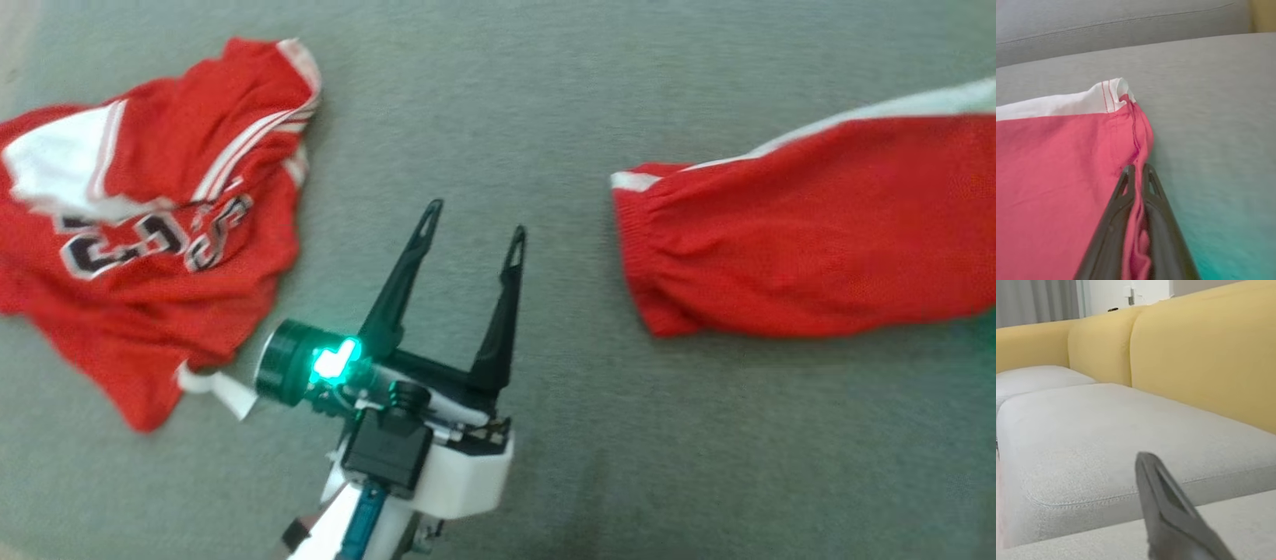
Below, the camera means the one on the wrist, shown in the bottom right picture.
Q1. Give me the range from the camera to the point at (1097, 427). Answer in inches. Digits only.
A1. 33.6

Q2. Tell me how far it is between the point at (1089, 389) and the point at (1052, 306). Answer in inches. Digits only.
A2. 93.9

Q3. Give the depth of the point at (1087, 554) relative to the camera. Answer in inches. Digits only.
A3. 14.2

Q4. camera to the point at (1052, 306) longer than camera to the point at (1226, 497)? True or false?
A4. true

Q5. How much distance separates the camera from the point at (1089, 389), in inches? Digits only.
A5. 56.1

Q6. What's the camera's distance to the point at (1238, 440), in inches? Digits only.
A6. 29.9

